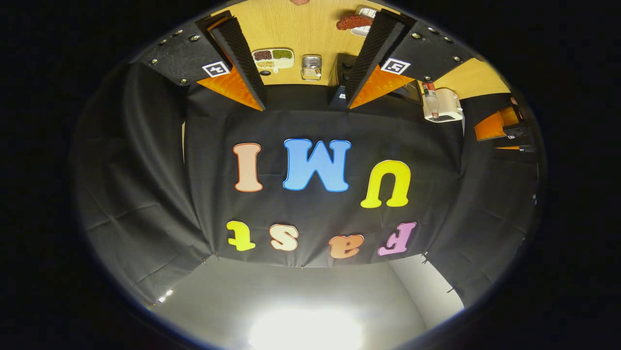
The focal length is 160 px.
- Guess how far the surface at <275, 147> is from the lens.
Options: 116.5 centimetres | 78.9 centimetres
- 78.9 centimetres
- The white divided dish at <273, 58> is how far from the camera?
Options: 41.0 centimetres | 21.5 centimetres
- 41.0 centimetres
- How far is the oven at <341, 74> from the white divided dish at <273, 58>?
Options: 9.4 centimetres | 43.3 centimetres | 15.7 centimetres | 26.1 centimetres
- 26.1 centimetres
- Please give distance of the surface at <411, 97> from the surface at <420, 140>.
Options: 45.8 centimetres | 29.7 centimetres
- 45.8 centimetres
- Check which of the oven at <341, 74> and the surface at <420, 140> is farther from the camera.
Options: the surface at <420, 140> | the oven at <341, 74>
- the surface at <420, 140>
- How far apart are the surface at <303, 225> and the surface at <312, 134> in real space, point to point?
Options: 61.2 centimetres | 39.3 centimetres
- 61.2 centimetres
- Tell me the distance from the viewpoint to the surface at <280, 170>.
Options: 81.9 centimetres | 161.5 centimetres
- 81.9 centimetres
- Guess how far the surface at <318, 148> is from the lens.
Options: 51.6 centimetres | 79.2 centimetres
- 79.2 centimetres
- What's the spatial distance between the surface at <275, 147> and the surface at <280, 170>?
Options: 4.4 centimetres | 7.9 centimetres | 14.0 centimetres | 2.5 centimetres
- 14.0 centimetres
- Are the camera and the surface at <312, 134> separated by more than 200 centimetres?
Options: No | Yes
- No
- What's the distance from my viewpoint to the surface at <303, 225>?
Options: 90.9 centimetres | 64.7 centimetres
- 90.9 centimetres
